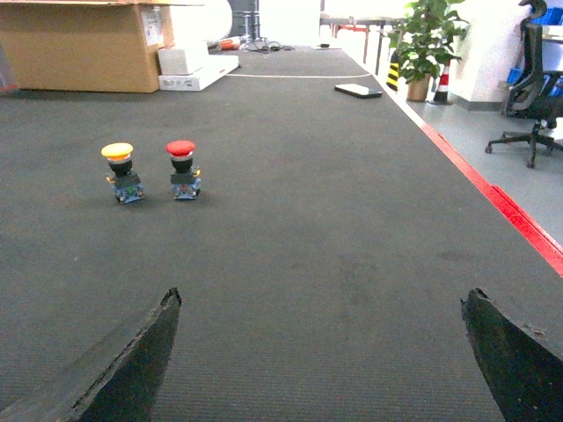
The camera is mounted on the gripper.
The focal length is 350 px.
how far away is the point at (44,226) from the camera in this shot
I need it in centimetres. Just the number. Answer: 45.5
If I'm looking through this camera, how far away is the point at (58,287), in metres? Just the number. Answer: 0.358
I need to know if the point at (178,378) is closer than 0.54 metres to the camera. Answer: yes
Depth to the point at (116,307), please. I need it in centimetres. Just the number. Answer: 33.8
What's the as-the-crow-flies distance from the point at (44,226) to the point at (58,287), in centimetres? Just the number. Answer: 14.0
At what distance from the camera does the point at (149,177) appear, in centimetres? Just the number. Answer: 58.6
